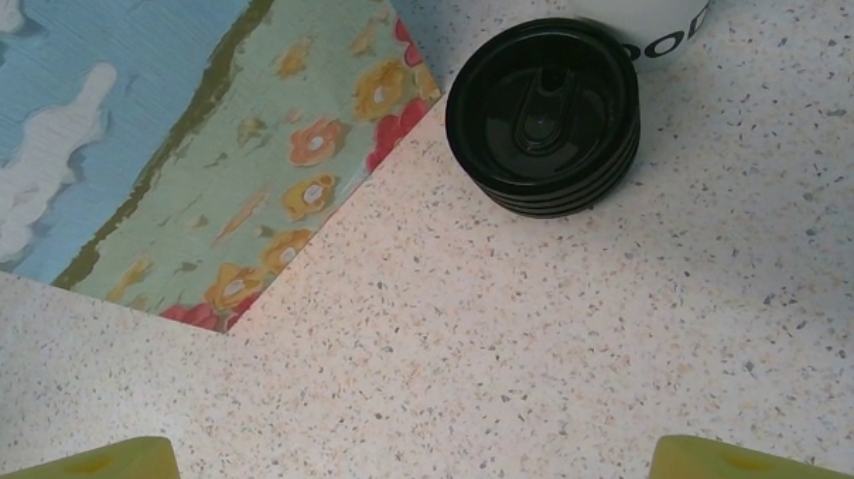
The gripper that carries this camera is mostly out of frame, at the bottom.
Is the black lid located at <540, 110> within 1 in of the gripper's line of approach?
Nope.
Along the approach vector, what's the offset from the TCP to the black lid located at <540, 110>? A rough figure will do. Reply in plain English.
The fingertips would come level with the black lid located at <540, 110> after a forward move of 21 cm.
